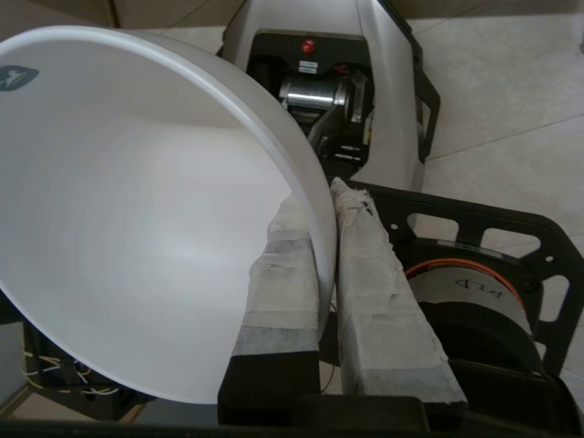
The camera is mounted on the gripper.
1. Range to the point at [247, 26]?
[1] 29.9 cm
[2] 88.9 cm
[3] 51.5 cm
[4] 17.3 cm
2
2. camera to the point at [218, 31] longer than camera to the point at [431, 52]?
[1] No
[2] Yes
2
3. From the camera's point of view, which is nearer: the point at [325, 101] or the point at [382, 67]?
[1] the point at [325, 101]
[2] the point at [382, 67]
2
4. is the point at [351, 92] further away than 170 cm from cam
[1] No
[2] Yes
1
